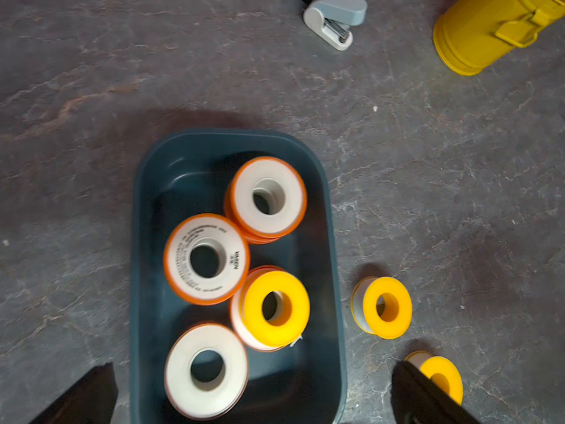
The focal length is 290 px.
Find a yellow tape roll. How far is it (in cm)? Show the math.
Position in the image: (278, 331)
Endpoints: (241, 308), (309, 308)
Apparent span = 309 - 241 = 68 px
True span ≈ 5.9 cm
Distance from the camera = focal length * true span / apparent span = 290 * 5.9 / 68 = 25.2 cm
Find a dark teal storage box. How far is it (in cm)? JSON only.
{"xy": [281, 422], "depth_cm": 25.0}
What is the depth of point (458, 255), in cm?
35.2
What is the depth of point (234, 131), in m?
0.24
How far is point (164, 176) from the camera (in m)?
0.28
